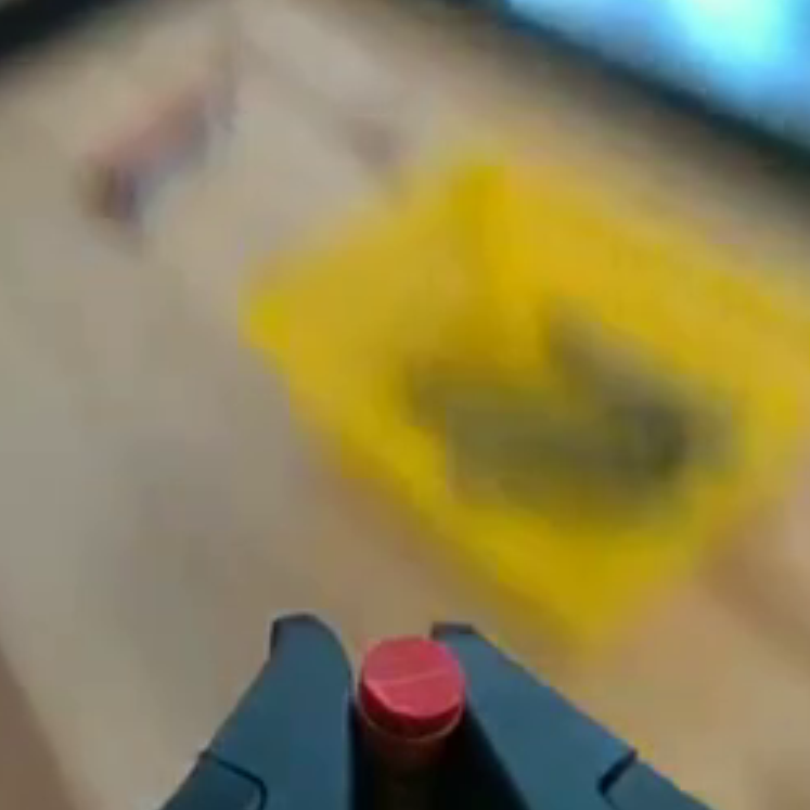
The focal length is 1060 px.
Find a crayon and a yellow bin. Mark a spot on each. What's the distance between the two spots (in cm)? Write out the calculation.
Crayon: at (408, 691), depth ≈ 8.7 cm
Yellow bin: at (554, 365), depth ≈ 36.1 cm
Difference across the image ≈ 9.6 cm
Depth difference = 36.1 − 8.7 = 27.4 cm
Total distance = √(difference across the image² + depth difference²) = √(9.6² + 27.4²) = 29.0 cm
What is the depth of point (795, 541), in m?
0.304
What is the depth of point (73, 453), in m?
0.387
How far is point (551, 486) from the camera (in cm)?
32.9
